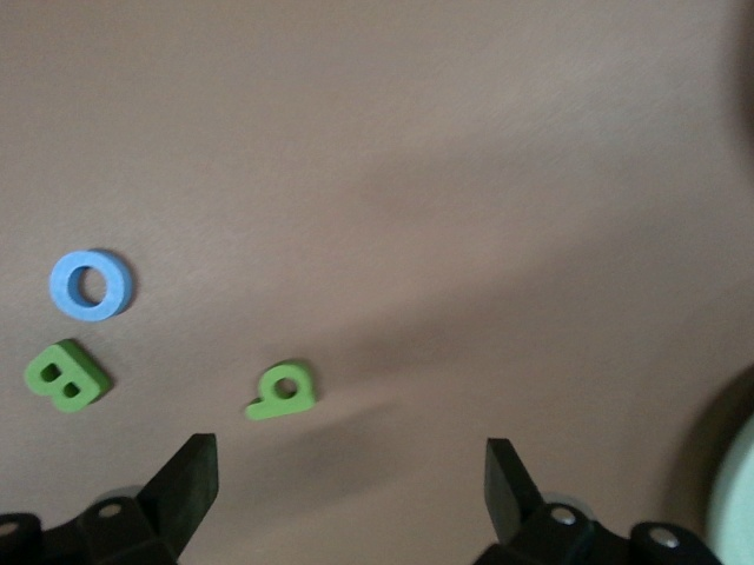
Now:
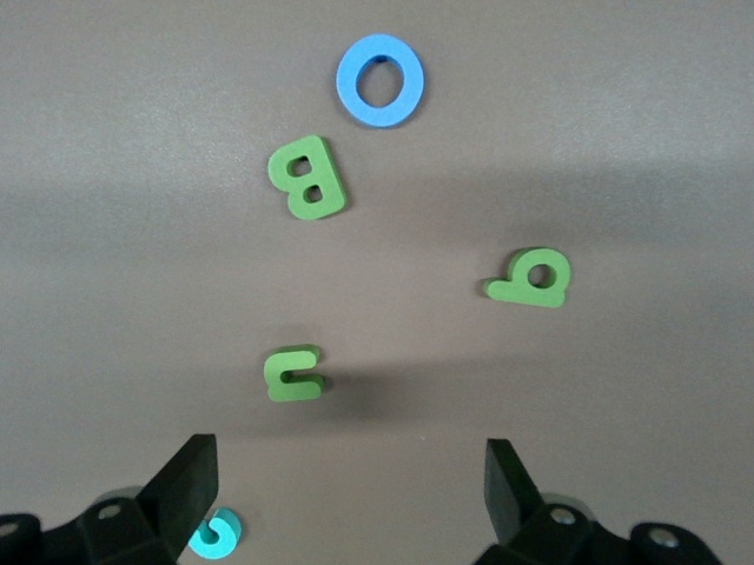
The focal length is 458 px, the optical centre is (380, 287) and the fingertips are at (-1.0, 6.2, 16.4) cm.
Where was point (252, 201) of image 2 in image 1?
[21, 411]
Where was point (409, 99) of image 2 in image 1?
[116, 291]
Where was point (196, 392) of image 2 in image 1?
out of view
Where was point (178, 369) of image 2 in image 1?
out of view
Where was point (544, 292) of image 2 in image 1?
[294, 400]
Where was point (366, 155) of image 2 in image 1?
[107, 342]
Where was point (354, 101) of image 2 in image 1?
[72, 308]
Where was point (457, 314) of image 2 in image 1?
[234, 441]
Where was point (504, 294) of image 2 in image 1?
[264, 413]
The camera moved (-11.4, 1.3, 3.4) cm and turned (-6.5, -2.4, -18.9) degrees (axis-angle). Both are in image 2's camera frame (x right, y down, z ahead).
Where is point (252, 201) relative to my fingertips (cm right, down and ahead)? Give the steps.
In image 1: (21, 411)
Lens distortion: small
Corrected for the turn = (21, 411) rotated by (6.5, 2.4, 18.9) degrees = (42, 241)
Shift in x = 42 - 252 = -210 px
Pixels from centre = 42 - 380 = -338 px
Depth = (focal length * move right - pixels from centre * move ahead) / shift = (458 * (-11.4) - (-338) * 3.4) / (-210) = (-5221.2 - (-1149.2)) / (-210) = -4072 / (-210) = 19.4 cm
Right of the camera = (x - centre x) * depth / focal length = (252 - 380) * 19.4 / 458 = -5.4 cm
Down from the camera = (y - centre y) * depth / focal length = (201 - 287) * 19.4 / 458 = -3.6 cm
Offset = (right, down, depth) - fingertips = (-5.4, -3.6, 19.4) - (-1.0, 6.2, 16.4) = (-4.4, -9.8, 3.0) cm
Would closing now pinch that exact spot? no
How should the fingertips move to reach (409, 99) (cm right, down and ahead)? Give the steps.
In image 1: (116, 291)
Lens distortion: small
Corrected for the turn = (116, 291) rotated by (6.5, 2.4, 18.9) degrees = (158, 158)
Shift in x = 158 - 409 = -251 px
Pixels from centre = 158 - 380 = -222 px
Depth = (focal length * move right - pixels from centre * move ahead) / shift = (458 * (-11.4) - (-222) * 3.4) / (-251) = (-5221.2 - (-754.8)) / (-251) = -4466.4 / (-251) = 17.8 cm
Right of the camera = (x - centre x) * depth / focal length = (409 - 380) * 17.8 / 458 = 1.1 cm
Down from the camera = (y - centre y) * depth / focal length = (99 - 287) * 17.8 / 458 = -7.3 cm
Offset = (right, down, depth) - fingertips = (1.1, -7.3, 17.8) - (-1.0, 6.2, 16.4) = (2.1, -13.5, 1.4) cm
Would closing now pinch that exact spot? no
